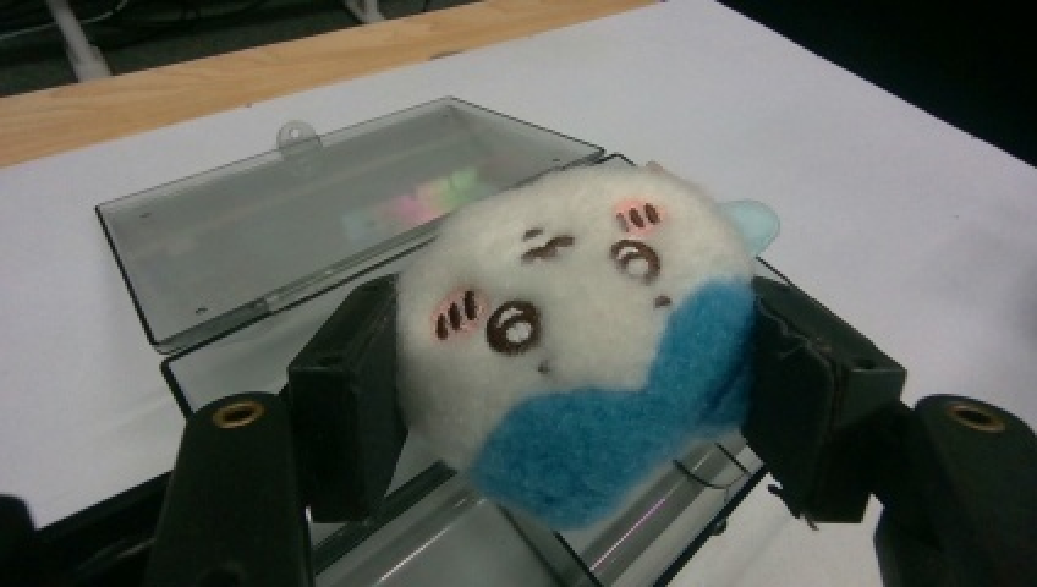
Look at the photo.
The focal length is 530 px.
<question>Planning a pinch grasp on the small plush toy: how wide is it?</question>
<answer>5.2 cm</answer>
<question>From where this photo was taken, how far away is the small plush toy?</question>
<answer>7.0 cm</answer>
